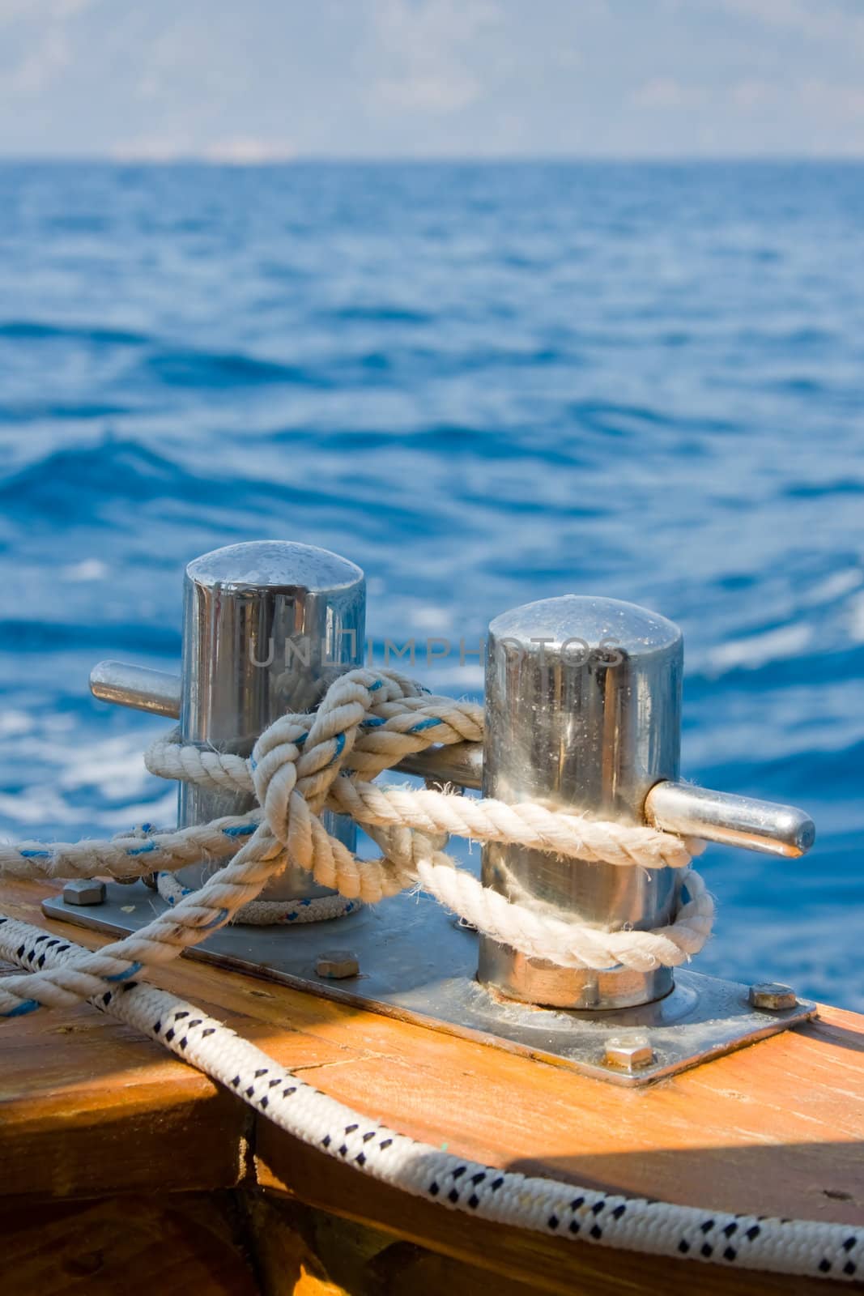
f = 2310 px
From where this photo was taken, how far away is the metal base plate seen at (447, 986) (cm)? 103.8 centimeters
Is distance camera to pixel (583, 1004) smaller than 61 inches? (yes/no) yes
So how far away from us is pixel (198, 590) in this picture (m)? 1.088 meters
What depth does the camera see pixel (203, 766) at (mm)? 1078 millimeters
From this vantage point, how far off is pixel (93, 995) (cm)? 97.5 centimeters
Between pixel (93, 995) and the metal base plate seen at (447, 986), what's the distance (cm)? 16.3 centimeters
